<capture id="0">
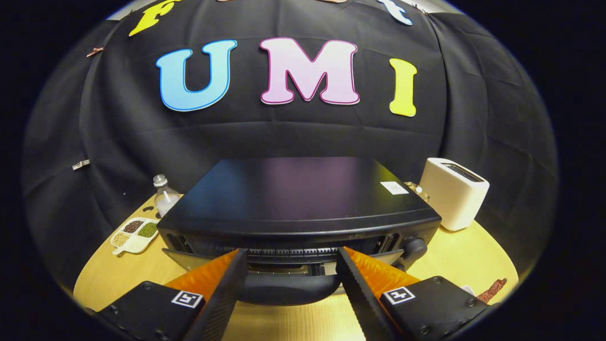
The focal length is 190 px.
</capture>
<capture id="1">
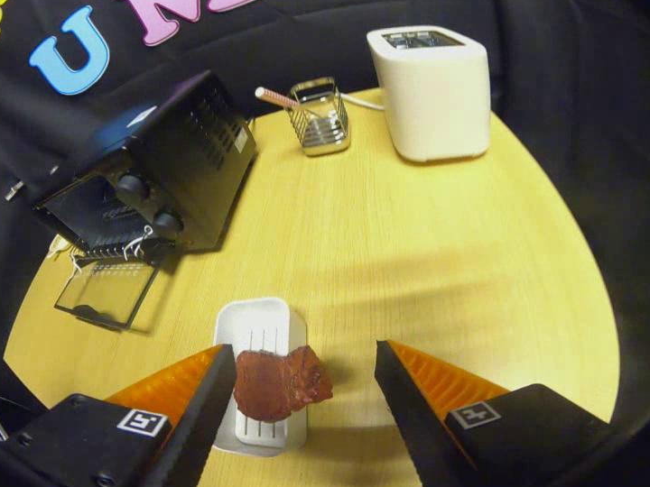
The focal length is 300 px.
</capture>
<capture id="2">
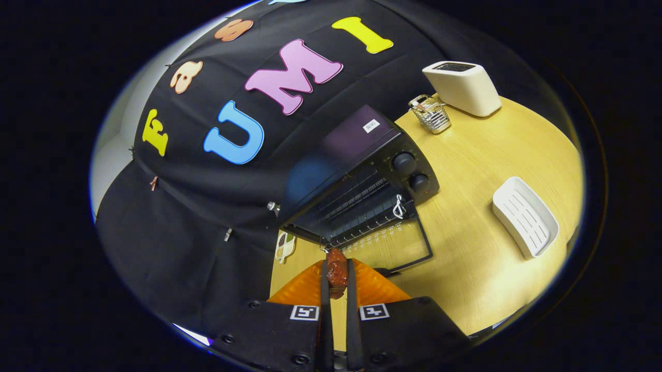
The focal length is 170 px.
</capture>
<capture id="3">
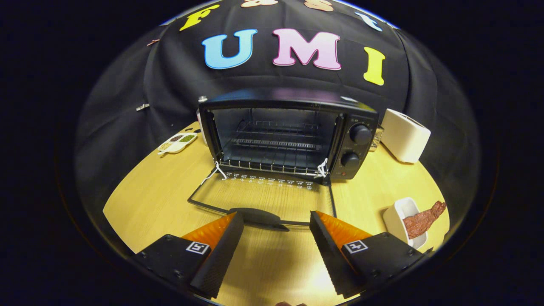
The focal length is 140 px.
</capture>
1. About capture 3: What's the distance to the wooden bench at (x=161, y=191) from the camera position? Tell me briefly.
Close to 28.1 cm.
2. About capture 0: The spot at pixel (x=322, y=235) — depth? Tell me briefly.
15.8 cm from the camera.
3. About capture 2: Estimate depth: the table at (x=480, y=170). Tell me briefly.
Maybe 26.2 cm.
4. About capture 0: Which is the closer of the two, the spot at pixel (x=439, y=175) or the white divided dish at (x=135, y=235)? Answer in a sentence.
I'd say the white divided dish at (x=135, y=235).
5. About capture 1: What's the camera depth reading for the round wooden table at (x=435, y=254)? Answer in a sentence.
It's roughly 27.9 cm from the lens.
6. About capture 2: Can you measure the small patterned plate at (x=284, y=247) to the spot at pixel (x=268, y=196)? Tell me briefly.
About 37.1 cm apart.
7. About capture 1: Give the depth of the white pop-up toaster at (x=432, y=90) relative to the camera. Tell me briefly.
Somewhere near 26.3 cm.
